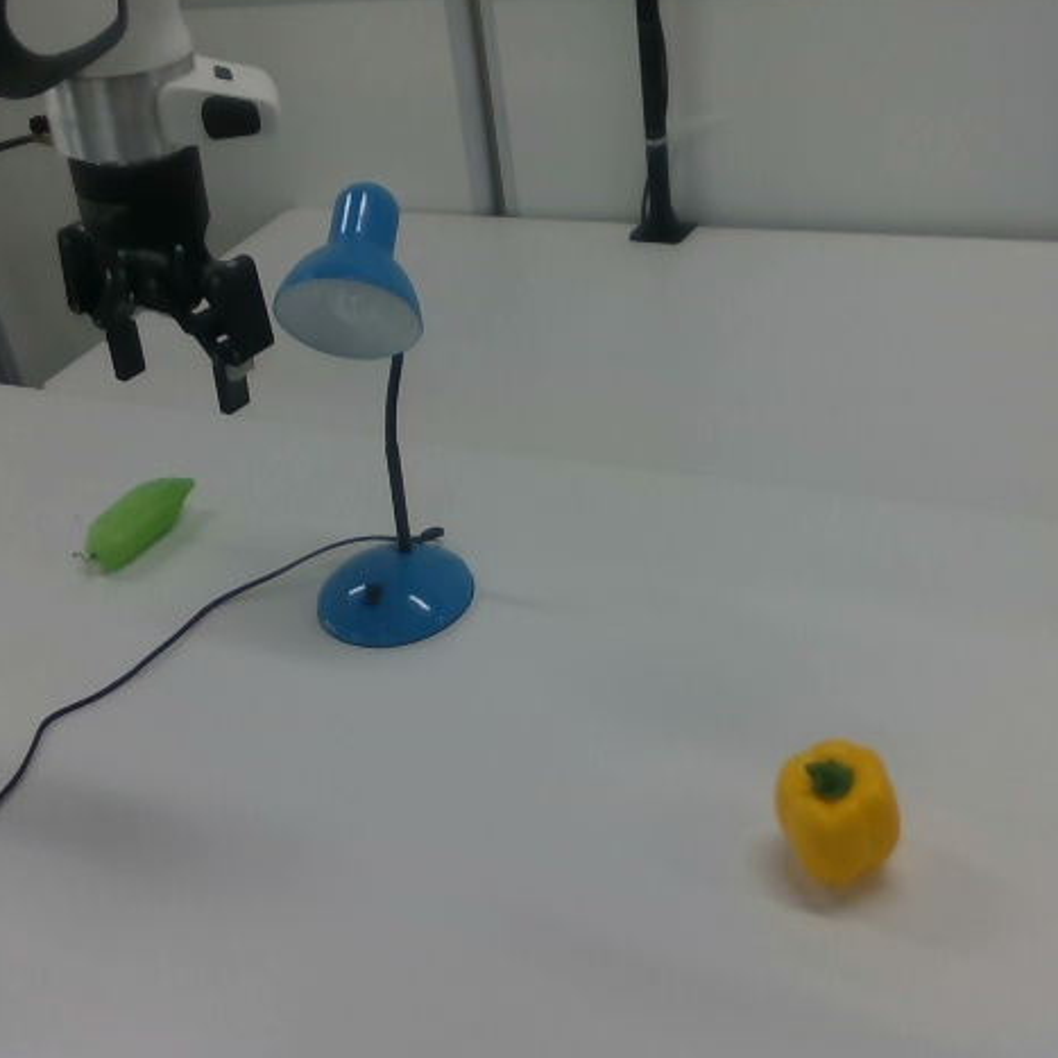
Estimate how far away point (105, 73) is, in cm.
74.3
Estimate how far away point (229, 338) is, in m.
0.83
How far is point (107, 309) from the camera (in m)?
0.87
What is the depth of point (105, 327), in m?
0.89
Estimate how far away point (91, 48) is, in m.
0.70
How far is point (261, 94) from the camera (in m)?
0.78
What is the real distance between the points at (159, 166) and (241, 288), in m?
0.08
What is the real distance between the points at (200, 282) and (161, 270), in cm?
2.4
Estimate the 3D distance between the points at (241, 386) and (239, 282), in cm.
7.4
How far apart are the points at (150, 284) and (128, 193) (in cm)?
6.4
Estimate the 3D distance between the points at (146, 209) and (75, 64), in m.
0.11
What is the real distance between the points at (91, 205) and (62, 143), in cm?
3.8
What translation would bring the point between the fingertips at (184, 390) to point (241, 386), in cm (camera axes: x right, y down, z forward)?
4.4, 0.1, -3.9
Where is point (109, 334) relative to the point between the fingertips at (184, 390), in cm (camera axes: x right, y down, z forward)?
-4.7, -3.6, -0.6
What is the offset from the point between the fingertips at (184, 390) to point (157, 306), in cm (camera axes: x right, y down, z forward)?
-0.6, -4.8, -4.8
